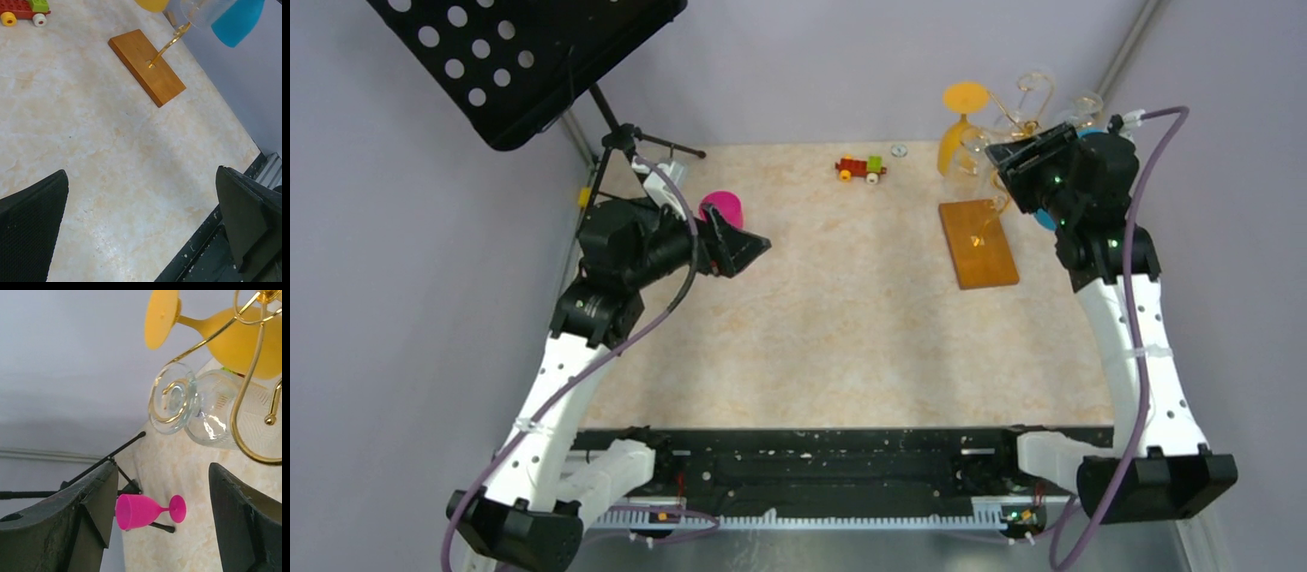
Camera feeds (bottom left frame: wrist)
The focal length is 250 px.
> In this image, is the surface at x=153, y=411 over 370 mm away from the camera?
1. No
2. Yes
1. No
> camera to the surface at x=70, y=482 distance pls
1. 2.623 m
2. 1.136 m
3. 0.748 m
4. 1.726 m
3. 0.748 m
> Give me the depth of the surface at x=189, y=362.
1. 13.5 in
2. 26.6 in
2. 26.6 in
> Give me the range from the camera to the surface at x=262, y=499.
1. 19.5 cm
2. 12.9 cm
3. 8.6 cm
3. 8.6 cm
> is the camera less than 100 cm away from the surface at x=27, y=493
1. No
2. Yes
2. Yes
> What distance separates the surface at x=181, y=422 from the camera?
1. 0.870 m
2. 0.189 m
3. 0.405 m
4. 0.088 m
2. 0.189 m
